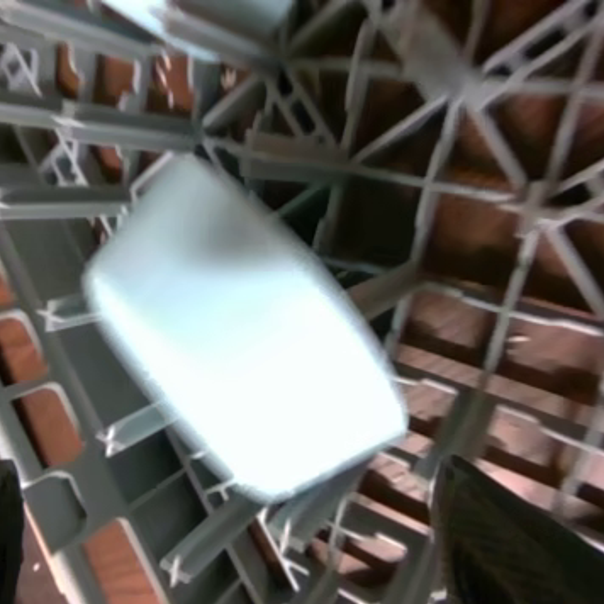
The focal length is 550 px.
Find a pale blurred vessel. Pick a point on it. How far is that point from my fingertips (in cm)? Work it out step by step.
Where the fingertips would meet: at (231, 505), depth ~ 9.5 cm
Pale blurred vessel: at (241, 346), depth ~ 14.3 cm
Ahead = object depth - fingertip depth = 14.3 - 9.5 = 4.8 cm
Right of the fingertips ~ 0.3 cm
Down from the fingertips ~ -2.3 cm
Straight-line distance = sqrt(ahead**2 + right**2 + down**2) = sqrt(4.8**2 + 0.3**2 + (-2.3)**2) = 5.3 cm
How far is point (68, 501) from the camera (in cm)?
24.2
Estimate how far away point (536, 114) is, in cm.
18.9
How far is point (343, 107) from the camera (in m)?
0.223
